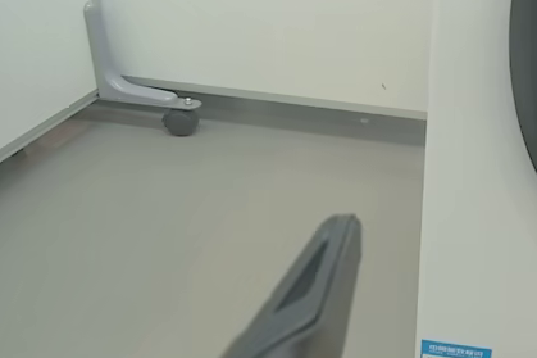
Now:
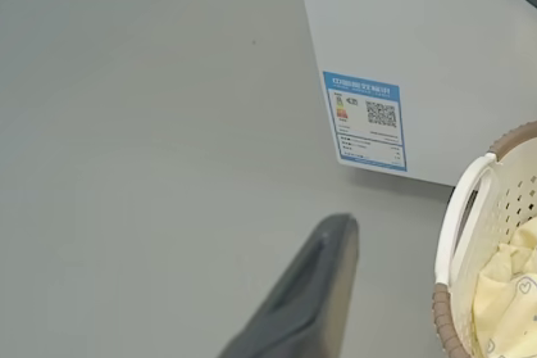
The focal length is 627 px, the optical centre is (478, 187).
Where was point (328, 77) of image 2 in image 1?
[426, 344]
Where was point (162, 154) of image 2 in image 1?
out of view
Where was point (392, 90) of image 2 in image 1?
[485, 353]
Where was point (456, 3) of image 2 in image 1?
out of view
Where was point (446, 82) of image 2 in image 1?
out of view
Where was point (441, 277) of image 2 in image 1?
out of view
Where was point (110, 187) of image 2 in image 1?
out of view
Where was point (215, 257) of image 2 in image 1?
out of view
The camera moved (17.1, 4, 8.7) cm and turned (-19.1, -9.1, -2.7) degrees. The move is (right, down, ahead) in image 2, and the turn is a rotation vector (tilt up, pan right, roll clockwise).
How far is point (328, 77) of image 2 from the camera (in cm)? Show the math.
In image 1: (426, 344)
Lens distortion: small
Without the rotation = (426, 344) rotated by (19.1, 9.1, 2.7) degrees = (524, 131)
Shift in x = 524 - 328 = 196 px
Pixels from centre = 524 - 478 = 46 px
Depth = (focal length * move right - pixels from centre * move ahead) / shift = (627 * 17.1 - 46 * 8.7) / 196 = (10721.7 - 400.2) / 196 = 10321.5 / 196 = 52.7 cm
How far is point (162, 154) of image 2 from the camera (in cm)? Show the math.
In image 1: out of view, so can't triangulate
Depth ~ 65.4 cm
